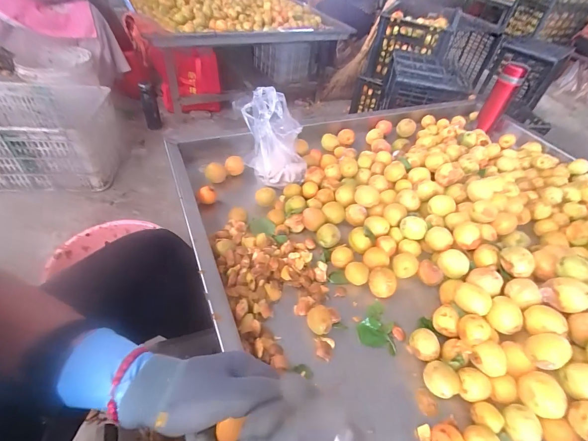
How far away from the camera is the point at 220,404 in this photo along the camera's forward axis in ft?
0.78

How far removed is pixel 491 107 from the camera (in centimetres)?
99.4

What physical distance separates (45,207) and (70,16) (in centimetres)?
82.0

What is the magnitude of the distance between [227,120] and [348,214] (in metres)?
1.33

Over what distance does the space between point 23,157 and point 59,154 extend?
127mm

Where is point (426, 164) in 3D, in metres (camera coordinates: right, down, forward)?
(0.303, -0.129, 0.714)

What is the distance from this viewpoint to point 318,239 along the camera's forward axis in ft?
2.01

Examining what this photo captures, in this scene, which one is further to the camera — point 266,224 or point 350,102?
point 350,102

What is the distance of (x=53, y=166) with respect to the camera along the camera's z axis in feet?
3.82

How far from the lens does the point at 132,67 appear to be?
162.6cm

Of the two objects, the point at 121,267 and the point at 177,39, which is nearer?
the point at 121,267

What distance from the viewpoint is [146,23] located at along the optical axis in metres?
1.37

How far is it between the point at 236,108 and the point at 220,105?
0.378 feet

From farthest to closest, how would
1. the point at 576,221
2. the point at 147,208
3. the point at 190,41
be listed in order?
the point at 190,41, the point at 147,208, the point at 576,221

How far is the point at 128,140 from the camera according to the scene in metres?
1.48

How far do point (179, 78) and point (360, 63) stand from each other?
1066mm

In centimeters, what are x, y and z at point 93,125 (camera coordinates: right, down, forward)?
(-88.3, -41.7, 137.3)

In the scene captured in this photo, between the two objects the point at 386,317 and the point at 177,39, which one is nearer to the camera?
the point at 386,317

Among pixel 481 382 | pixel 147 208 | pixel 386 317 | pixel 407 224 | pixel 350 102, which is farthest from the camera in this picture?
pixel 350 102

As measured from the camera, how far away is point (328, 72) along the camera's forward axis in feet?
6.79

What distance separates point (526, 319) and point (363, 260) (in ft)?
0.85

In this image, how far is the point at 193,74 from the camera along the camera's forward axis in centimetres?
164.4

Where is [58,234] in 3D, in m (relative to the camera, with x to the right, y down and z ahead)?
(-0.845, 0.051, 1.120)
